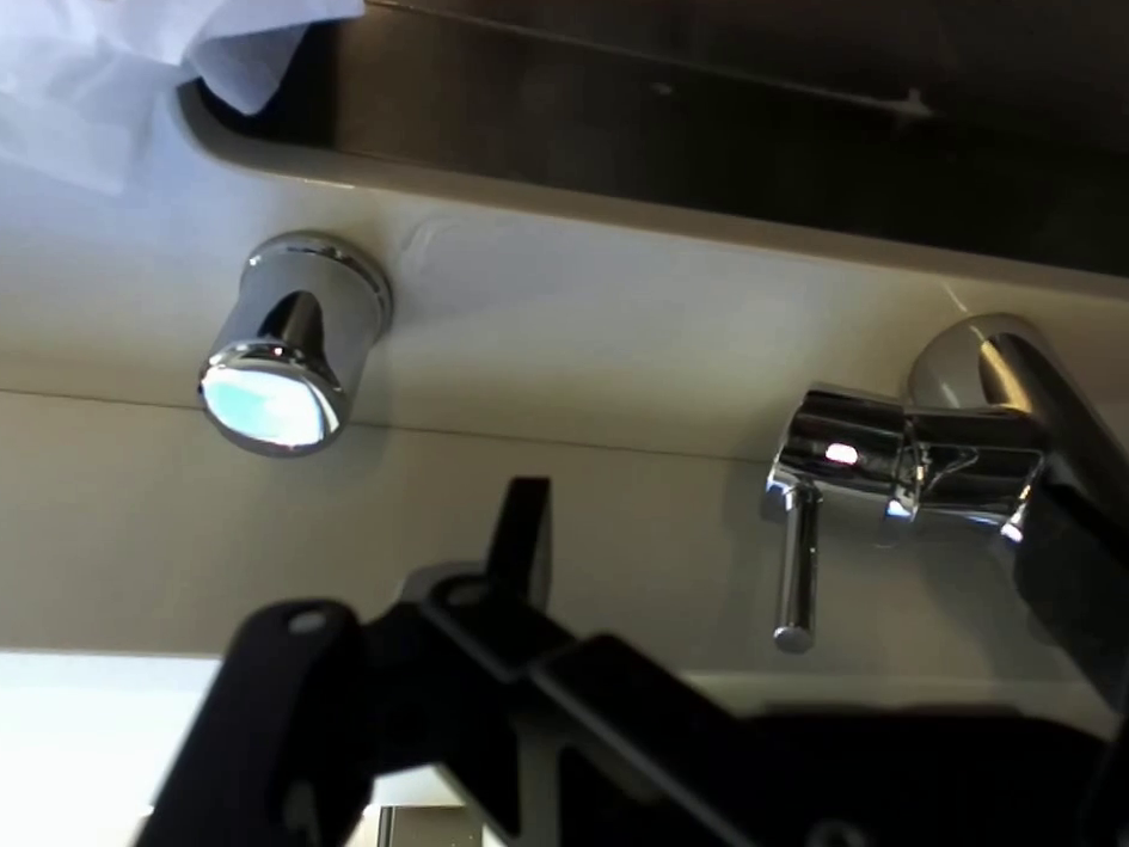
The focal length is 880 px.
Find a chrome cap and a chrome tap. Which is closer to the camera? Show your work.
Chrome cap: pixel (290, 344), depth: about 24.4 cm
Chrome tap: pixel (1054, 406), depth: about 29.5 cm
Depths: 24.4 < 29.5
Answer: chrome cap
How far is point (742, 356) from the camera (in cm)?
32.4
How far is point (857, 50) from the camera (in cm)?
42.6
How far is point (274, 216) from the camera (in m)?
0.268
